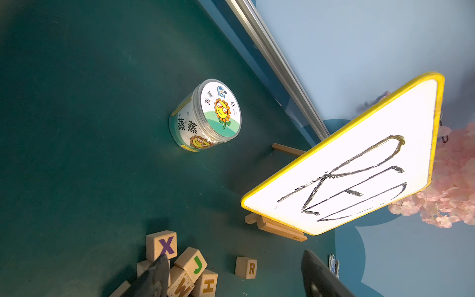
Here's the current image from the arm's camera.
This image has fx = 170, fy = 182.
<question>What distance separates the wooden stand at <268, 225> from the camera in m? A rough figure will do.</question>
<answer>0.32 m</answer>
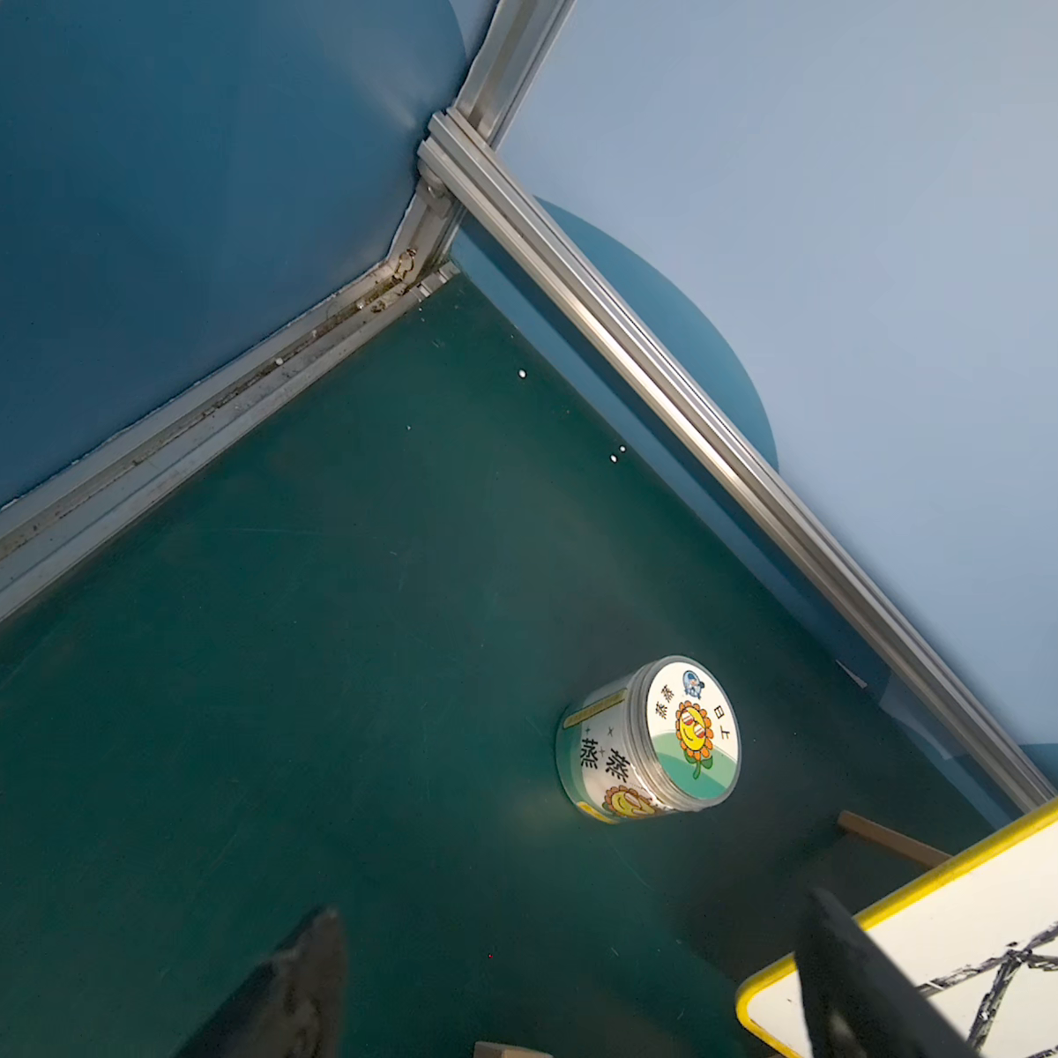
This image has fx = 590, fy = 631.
<question>What distance separates the round labelled jar from the camera in m? A rough figure will do.</question>
<answer>0.32 m</answer>
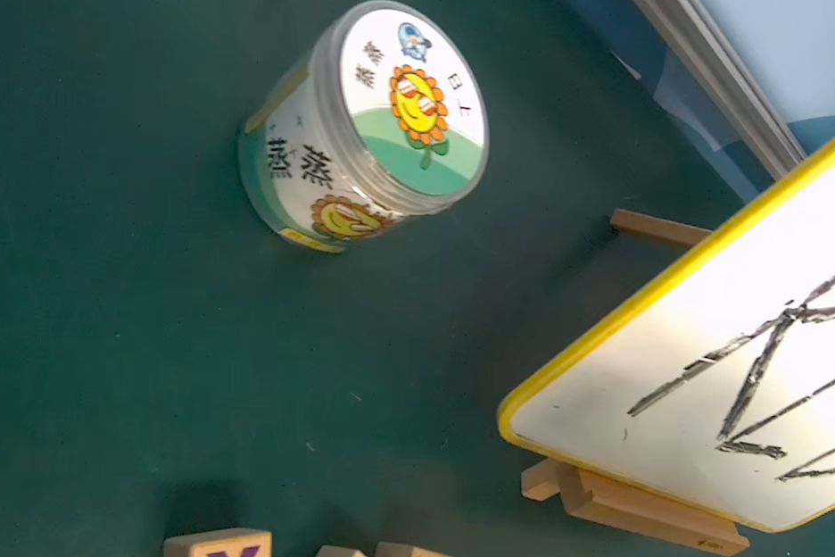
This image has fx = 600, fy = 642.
<question>What distance separates the round labelled jar from the camera in m? A rough figure will do.</question>
<answer>0.22 m</answer>
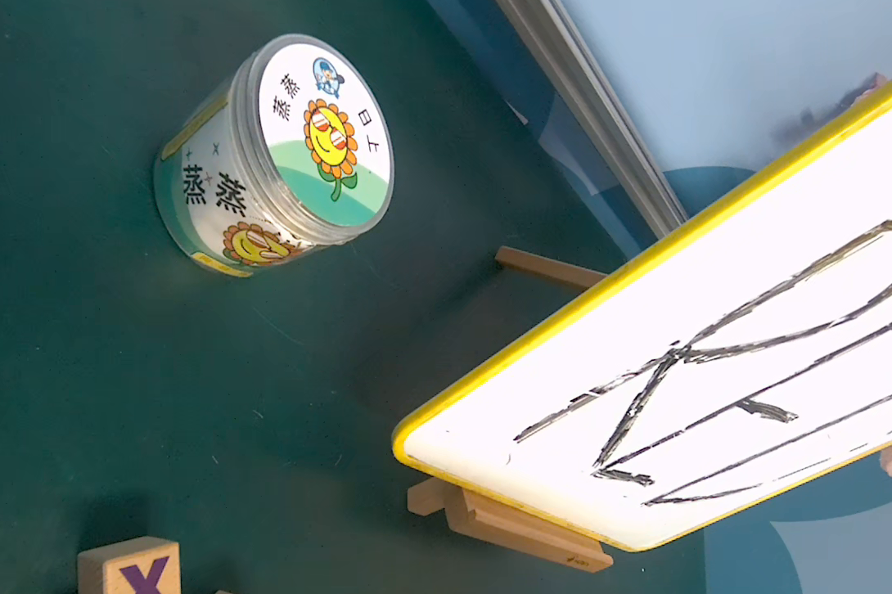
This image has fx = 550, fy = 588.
<question>What distance separates the whiteboard from the camera in m? A rough figure will do.</question>
<answer>0.26 m</answer>
